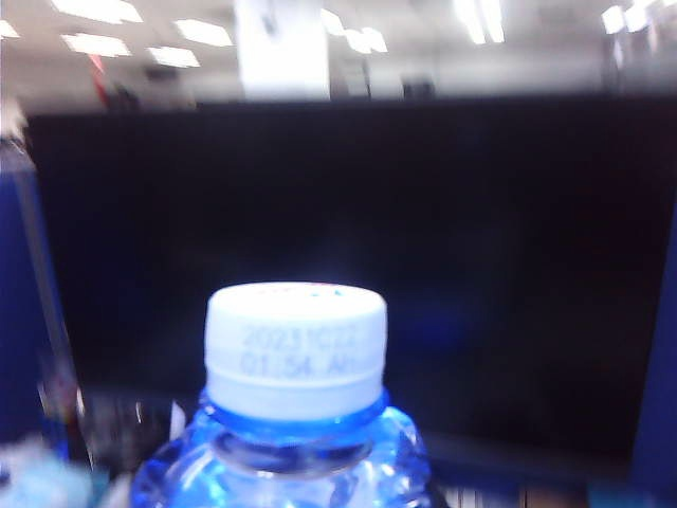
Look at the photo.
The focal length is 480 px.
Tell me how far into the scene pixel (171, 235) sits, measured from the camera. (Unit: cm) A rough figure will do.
~50 centimetres
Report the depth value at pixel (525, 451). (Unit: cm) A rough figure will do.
~46 centimetres
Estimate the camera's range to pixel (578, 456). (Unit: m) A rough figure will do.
~0.45 metres
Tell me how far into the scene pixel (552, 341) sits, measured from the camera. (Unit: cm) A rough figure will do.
~42 centimetres
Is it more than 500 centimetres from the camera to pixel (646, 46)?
no
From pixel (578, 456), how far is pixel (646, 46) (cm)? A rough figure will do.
~294 centimetres
